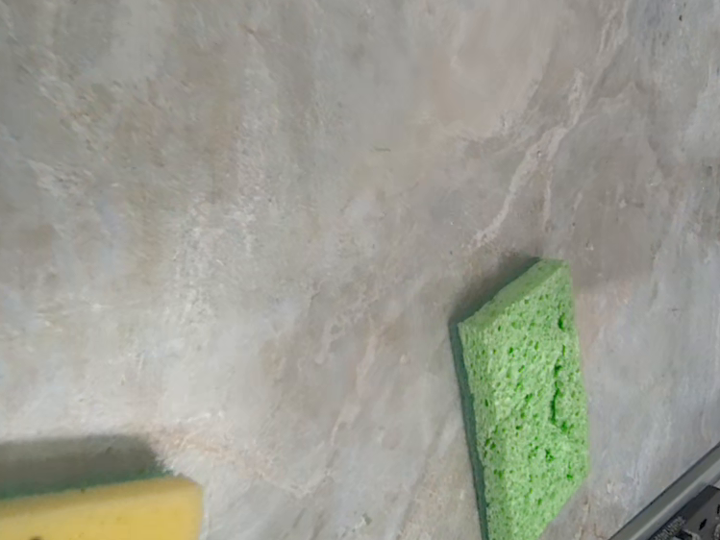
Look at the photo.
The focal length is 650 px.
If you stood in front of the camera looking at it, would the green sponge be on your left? yes
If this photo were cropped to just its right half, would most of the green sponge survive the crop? yes
